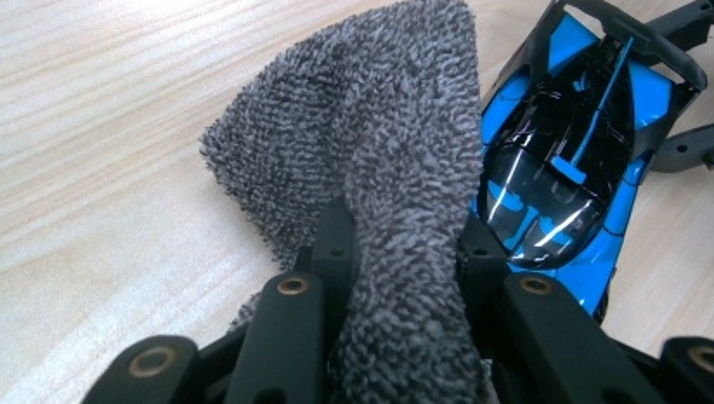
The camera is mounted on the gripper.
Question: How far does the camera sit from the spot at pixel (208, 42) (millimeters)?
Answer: Looks like 150mm.

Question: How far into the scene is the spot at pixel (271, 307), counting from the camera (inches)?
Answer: About 2.6in from the camera.

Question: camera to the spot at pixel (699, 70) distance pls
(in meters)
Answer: It's about 0.147m away.

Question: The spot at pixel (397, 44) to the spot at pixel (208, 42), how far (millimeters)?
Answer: About 98mm apart.

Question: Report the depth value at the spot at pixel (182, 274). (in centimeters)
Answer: 11.9cm or so.

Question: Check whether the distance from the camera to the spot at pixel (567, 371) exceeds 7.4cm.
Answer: no

